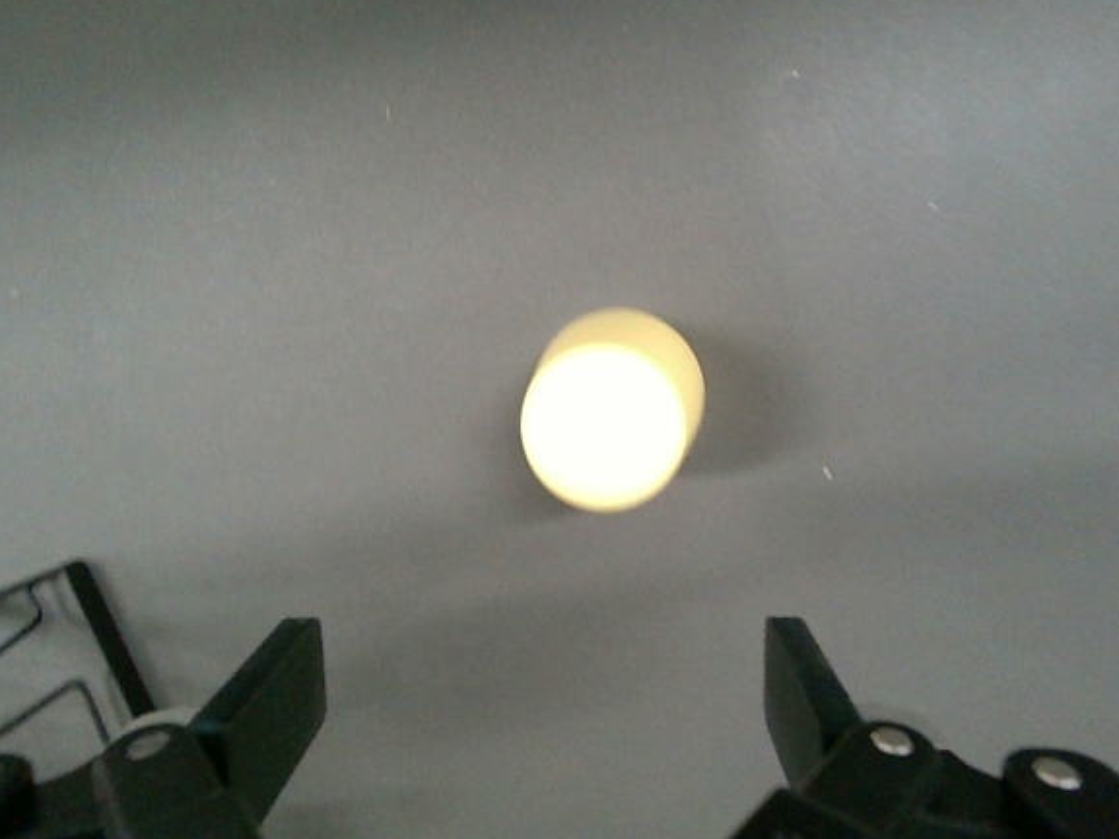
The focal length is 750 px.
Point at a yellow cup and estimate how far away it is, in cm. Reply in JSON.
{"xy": [605, 414], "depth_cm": 25.4}
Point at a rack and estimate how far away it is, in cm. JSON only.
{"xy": [37, 639], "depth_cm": 37.6}
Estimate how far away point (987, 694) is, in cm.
33.6
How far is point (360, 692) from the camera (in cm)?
36.3
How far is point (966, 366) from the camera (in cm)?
32.1
